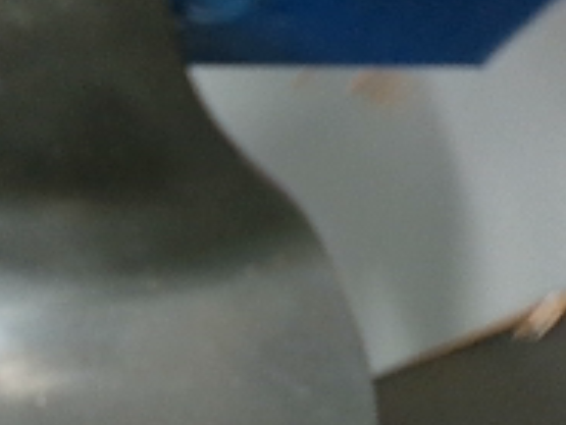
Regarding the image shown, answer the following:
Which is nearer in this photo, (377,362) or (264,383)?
(264,383)

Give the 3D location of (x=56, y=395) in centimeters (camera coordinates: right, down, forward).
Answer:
(-1.8, 1.5, 7.6)

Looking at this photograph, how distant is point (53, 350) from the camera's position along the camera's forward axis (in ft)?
0.249

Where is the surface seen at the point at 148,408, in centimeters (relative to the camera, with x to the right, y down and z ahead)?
(-1.1, 1.6, 7.7)

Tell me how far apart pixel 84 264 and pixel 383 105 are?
0.060 m

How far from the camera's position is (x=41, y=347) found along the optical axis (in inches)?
2.98

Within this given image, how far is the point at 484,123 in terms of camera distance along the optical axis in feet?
0.417

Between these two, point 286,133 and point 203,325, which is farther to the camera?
point 286,133

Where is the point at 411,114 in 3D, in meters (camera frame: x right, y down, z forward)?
(0.017, -0.013, 0.126)

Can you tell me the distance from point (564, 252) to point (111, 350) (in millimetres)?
80

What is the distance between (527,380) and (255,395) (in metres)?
0.075

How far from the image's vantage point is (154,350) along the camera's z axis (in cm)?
7.7

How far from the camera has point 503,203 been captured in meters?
0.132

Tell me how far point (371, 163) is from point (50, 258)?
0.202 feet

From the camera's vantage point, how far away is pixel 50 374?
7.6cm

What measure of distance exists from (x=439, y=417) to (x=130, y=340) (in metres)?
0.079

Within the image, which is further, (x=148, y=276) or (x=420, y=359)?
(x=420, y=359)

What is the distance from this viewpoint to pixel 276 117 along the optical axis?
12.5 centimetres

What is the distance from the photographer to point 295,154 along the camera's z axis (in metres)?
0.127

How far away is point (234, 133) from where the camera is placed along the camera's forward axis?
12.5 centimetres
